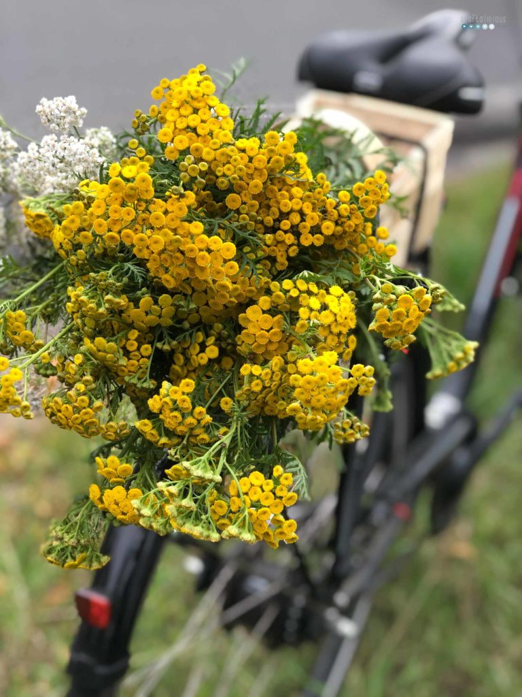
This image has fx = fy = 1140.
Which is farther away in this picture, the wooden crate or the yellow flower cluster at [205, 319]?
wooden crate
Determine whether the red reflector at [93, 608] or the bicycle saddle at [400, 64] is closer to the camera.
red reflector
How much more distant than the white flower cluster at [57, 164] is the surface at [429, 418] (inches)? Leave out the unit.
32
